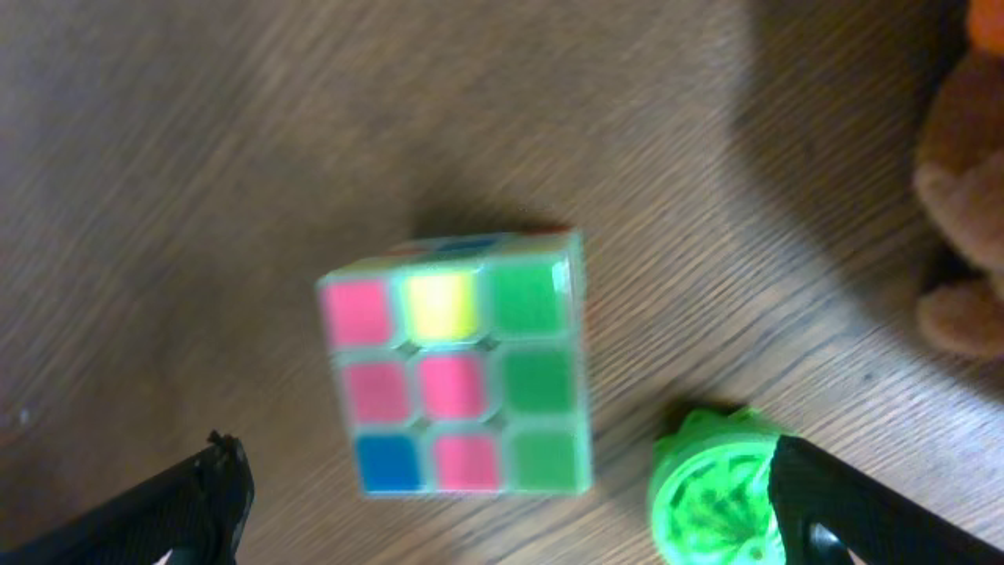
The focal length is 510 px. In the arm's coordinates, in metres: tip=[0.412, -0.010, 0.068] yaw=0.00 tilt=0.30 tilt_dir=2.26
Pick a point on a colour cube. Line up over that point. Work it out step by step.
Colour cube: at (455, 311)
Going straight down, the gripper lands at: (514, 416)
Error right in the image: about -0.014 m
Error up in the image: about 0.024 m
Image right, in the arm's axes = (cos(yaw), sin(yaw)) = (cos(0.00), sin(0.00)) = (1.000, 0.000)
Image up, in the arm's axes = (-sin(yaw), cos(yaw)) = (0.000, 1.000)
Move = error right * image right + error up * image up = -0.014 * (1.000, 0.000) + 0.024 * (0.000, 1.000) = (-0.014, 0.024) m
New position = tip + move = (0.412, -0.010) + (-0.014, 0.024) = (0.398, 0.014) m
Length of the move = sqrt((-0.014)^2 + 0.024^2) = 0.028 m
Lined up before moving (within 0.02 m)? 0.028 >= 0.02, so no
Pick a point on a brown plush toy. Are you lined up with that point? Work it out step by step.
Brown plush toy: at (960, 154)
Going straight down, the gripper lands at: (514, 416)
Error right in the image: about 0.093 m
Error up in the image: about 0.058 m
Image right, in the arm's axes = (cos(yaw), sin(yaw)) = (cos(0.00), sin(0.00)) = (1.000, 0.000)
Image up, in the arm's axes = (-sin(yaw), cos(yaw)) = (0.000, 1.000)
Move = error right * image right + error up * image up = 0.093 * (1.000, 0.000) + 0.058 * (0.000, 1.000) = (0.093, 0.058) m
New position = tip + move = (0.412, -0.010) + (0.093, 0.058) = (0.505, 0.048) m
Length of the move = sqrt(0.093^2 + 0.058^2) = 0.110 m
Lined up (within 0.02 m)? 0.110 >= 0.02, so no
